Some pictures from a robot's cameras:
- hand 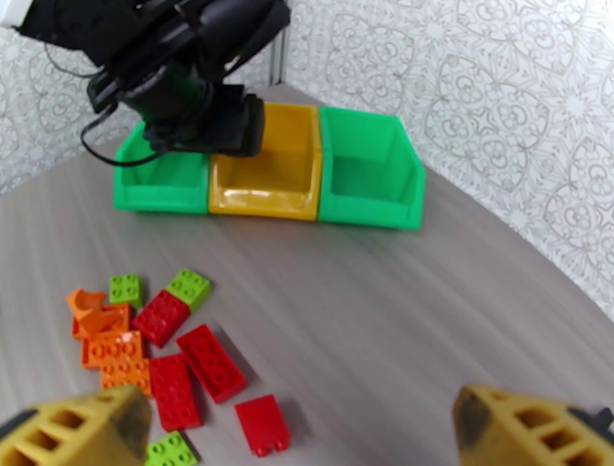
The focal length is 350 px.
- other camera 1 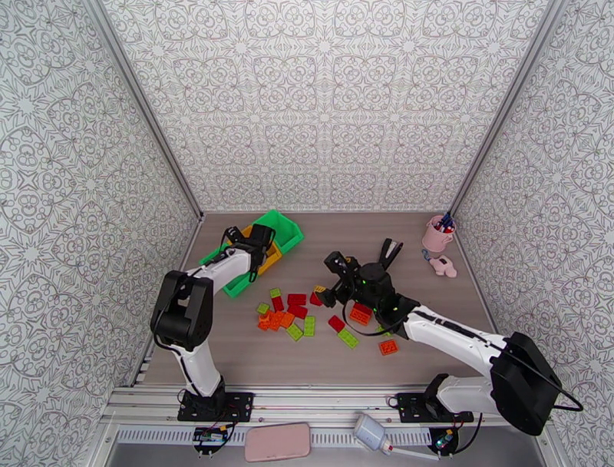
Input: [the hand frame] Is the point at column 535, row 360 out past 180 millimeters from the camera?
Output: Yes.
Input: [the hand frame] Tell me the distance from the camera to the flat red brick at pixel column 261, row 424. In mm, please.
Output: About 226 millimeters.
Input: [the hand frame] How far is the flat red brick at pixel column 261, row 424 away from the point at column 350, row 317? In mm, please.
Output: About 145 millimeters.
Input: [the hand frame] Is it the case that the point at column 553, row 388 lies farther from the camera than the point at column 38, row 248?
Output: No.
